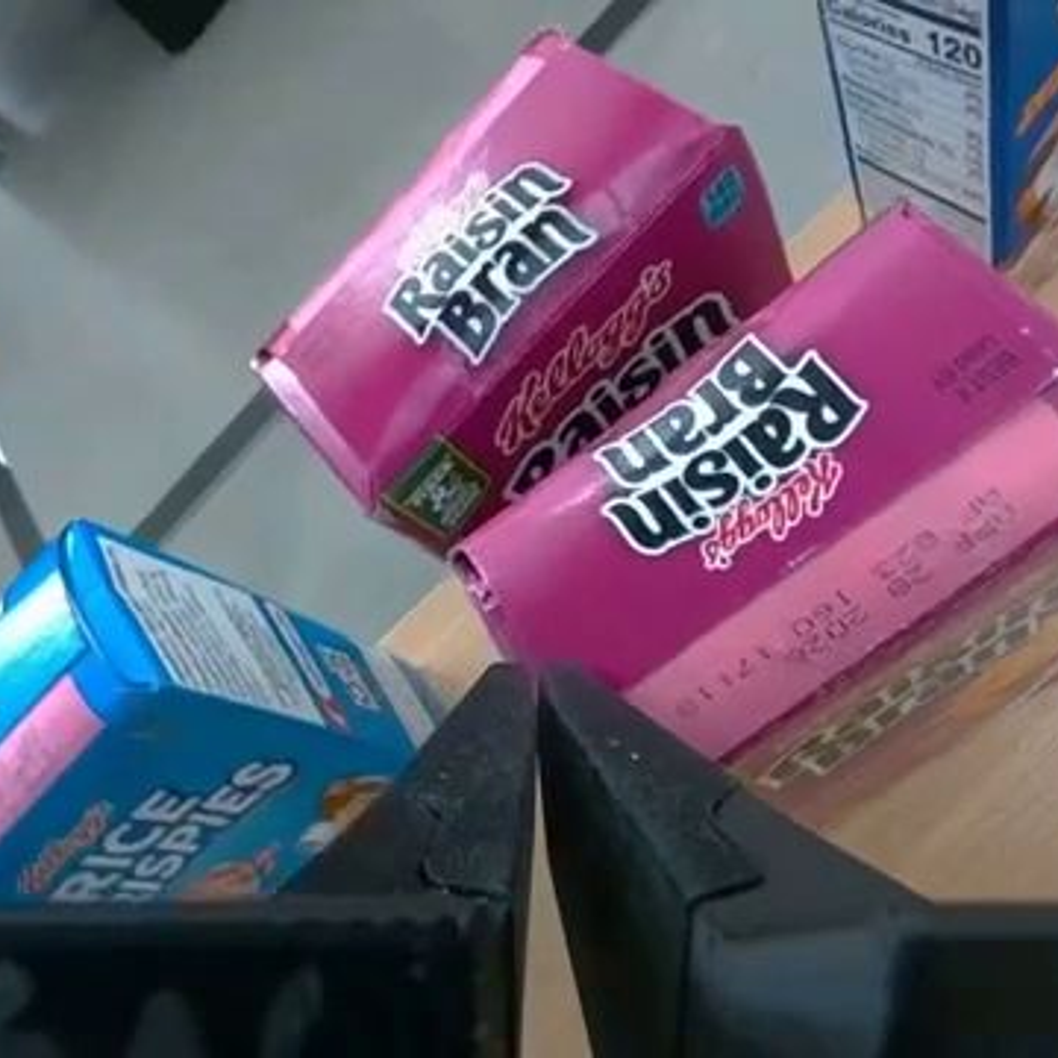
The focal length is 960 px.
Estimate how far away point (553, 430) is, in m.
0.14
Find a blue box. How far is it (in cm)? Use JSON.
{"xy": [1024, 104], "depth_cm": 16.3}
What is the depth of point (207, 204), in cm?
204.4
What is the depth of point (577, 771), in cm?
8.2
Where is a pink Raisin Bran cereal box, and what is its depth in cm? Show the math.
Pixel: (574, 251)
Edge pixels: (342, 480), (703, 118)
Apparent span = √((703 - 342)² + (480 - 118)²) = 511 px
Actual span ≈ 6.9 cm
Distance from the camera = focal length × actual span / apparent span = 960 × 6.9 / 511 = 13.0 cm
